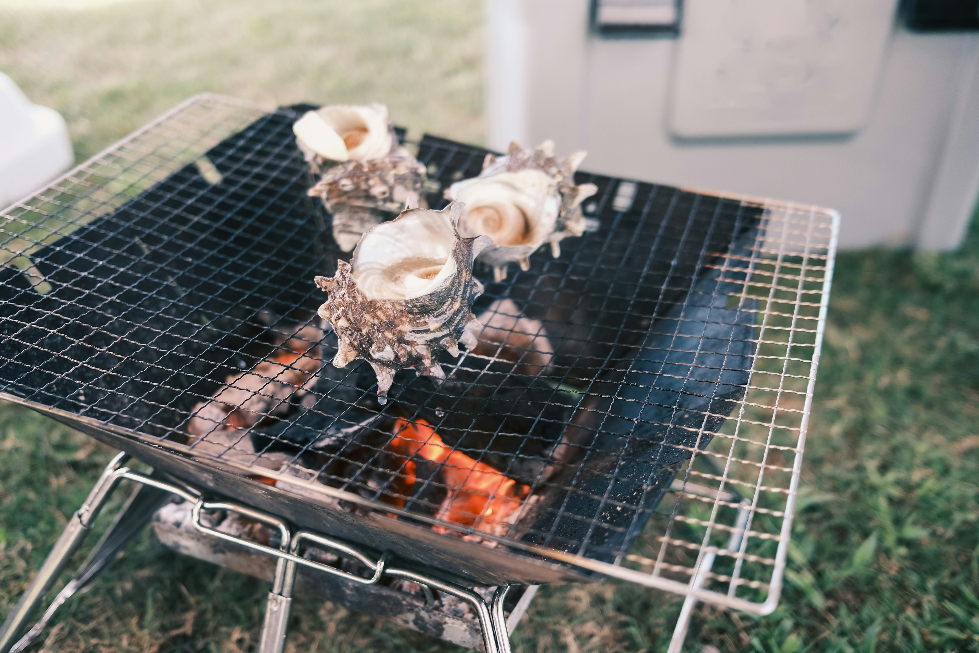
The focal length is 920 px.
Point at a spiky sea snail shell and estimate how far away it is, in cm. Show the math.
Pixel: (405, 296)
Endpoints: (345, 366), (460, 204)
Span in the image = sqrt((460 - 345)^2 + (366 - 204)^2) = 199 px
Physical span ≈ 9.2 cm
Depth = focal length * physical span / span in the image = 920 * 9.2 / 199 = 42.5 cm
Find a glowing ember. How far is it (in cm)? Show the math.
Pixel: (460, 481)
Endpoints: (395, 432), (509, 517)
Span in the image = sqrt((509 - 395)^2 + (517 - 432)^2) = 142 px
Physical span ≈ 7.7 cm
Depth = focal length * physical span / span in the image = 920 * 7.7 / 142 = 49.9 cm
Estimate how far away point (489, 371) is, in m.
0.488
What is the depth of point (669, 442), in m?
0.422
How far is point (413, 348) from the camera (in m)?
0.423
